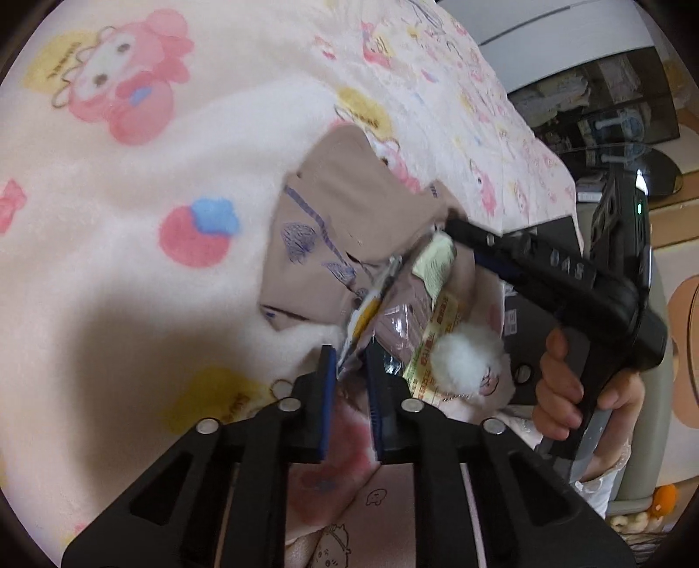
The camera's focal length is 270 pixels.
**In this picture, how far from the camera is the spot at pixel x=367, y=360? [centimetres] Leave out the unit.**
11.2

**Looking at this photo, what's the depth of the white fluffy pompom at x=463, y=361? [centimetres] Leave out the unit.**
15.0

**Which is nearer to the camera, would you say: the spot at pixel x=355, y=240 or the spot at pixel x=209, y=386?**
spot at pixel x=209, y=386

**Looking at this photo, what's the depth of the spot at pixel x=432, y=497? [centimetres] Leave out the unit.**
4.3

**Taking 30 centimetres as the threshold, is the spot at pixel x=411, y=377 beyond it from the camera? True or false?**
false

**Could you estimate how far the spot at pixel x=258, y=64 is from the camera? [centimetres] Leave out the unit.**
11.0

